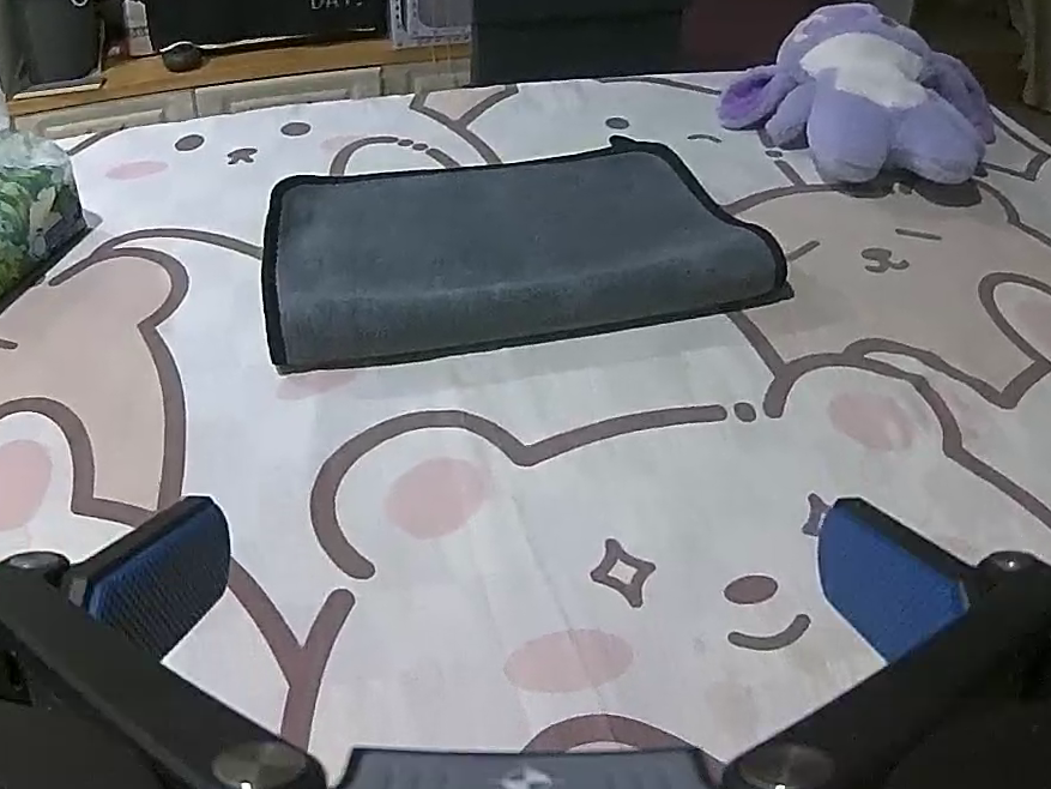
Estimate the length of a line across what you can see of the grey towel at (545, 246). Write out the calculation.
Real size ≈ 30.1 cm
Opposite edges: (263, 279), (743, 223)
Size in pixels = √((743 - 263)² + (279 - 223)²) = 483 px
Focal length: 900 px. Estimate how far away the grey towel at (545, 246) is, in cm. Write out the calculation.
Distance = focal length × real size / size in pixels = 900 × 30.1 / 483 = 56.1 cm
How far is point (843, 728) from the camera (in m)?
0.065
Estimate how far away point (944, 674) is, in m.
0.071
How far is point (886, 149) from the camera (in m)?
0.621
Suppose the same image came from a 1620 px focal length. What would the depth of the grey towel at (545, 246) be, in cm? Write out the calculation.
Distance = focal length × real size / size in pixels = 1620 × 30.1 / 483 = 101.0 cm
